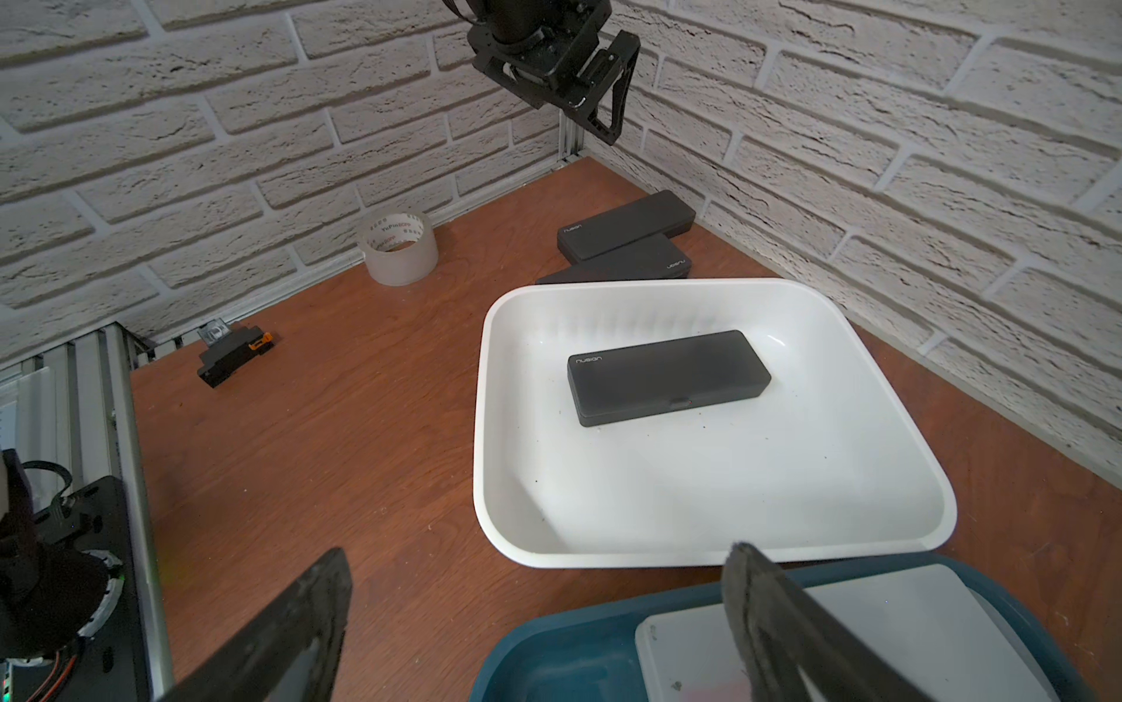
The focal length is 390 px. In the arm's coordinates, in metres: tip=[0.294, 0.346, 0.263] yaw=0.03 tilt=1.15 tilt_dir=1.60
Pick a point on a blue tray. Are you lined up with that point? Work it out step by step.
Blue tray: at (567, 656)
Going straight down, the gripper lands at: (538, 640)
Gap right in the picture: about 0.021 m
Gap up in the picture: about -0.005 m
Picture right, in the arm's axes = (cos(yaw), sin(yaw)) = (cos(0.03), sin(0.03)) = (1.000, 0.030)
Picture up, in the arm's axes = (-sin(yaw), cos(yaw)) = (-0.030, 1.000)
Move = gap right * picture right + gap up * picture up = 0.021 * (1.000, 0.030) + (-0.005) * (-0.030, 1.000) = (0.021, -0.004) m
Target = tip + move = (0.294, 0.346) + (0.021, -0.004) = (0.315, 0.342) m
Length of the move = sqrt(0.021^2 + (-0.004)^2) = 0.021 m
Lined up (within 0.02 m)? 0.021 >= 0.02, so no
